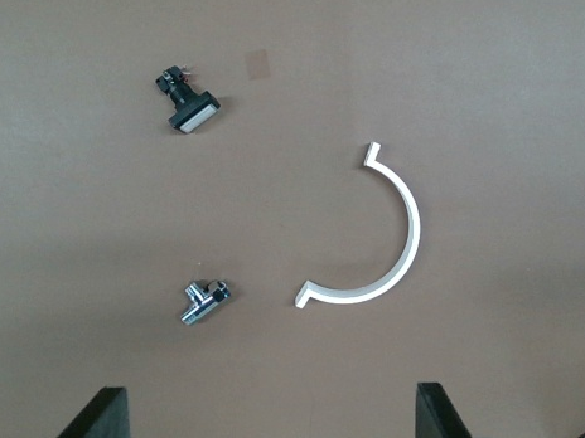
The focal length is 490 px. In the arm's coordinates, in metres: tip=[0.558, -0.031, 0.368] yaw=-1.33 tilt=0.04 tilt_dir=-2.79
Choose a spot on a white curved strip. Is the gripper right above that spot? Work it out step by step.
White curved strip: pixel (412, 233)
Where the gripper would land: (294, 224)
Gap right in the picture ≈ 0.127 m
Gap up in the picture ≈ -0.012 m
Picture right, in the arm's axes = (cos(yaw), sin(yaw)) = (cos(-1.33), sin(-1.33)) = (0.238, -0.971)
Picture up, in the arm's axes = (-sin(yaw), cos(yaw)) = (0.971, 0.238)
Move = gap right * picture right + gap up * picture up = 0.127 * (0.238, -0.971) + (-0.012) * (0.971, 0.238) = (0.019, -0.126) m
Target = tip + move = (0.558, -0.031) + (0.019, -0.126) = (0.577, -0.157) m
Distance to move = sqrt(0.019^2 + (-0.126)^2) = 0.127 m
Lined up (within 0.02 m)? 0.127 >= 0.02, so no
